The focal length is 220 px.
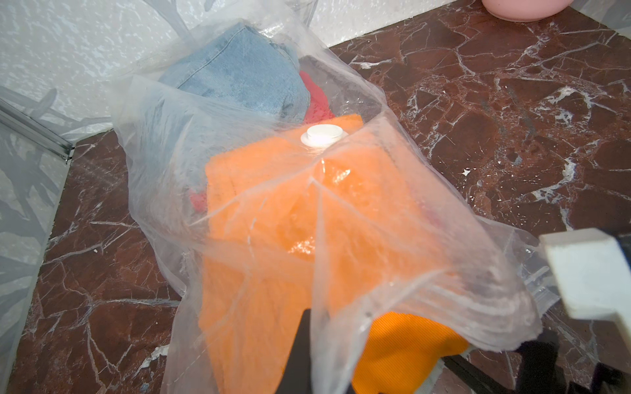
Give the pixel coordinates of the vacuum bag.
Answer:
[153, 143]

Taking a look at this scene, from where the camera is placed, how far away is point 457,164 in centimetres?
34.1

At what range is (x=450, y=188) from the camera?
32.4 cm

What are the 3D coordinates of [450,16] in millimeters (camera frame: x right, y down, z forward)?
(311, -384, 505)

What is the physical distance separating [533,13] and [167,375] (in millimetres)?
843

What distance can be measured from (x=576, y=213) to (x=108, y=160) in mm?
799

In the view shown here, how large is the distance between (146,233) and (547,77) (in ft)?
2.415

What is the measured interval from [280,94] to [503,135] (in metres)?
0.353

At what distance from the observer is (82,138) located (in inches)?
20.40

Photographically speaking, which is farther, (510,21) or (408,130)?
(510,21)

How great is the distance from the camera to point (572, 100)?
361mm

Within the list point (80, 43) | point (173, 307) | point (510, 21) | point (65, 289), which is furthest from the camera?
point (510, 21)

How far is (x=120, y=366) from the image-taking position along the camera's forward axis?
28.6 cm

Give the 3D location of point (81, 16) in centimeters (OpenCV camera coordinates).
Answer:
(-40.5, -29.2, 38.4)

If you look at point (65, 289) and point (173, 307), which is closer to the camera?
point (173, 307)

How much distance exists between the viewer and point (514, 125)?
14.03 inches

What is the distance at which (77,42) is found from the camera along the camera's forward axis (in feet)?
1.335

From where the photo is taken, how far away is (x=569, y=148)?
0.325m
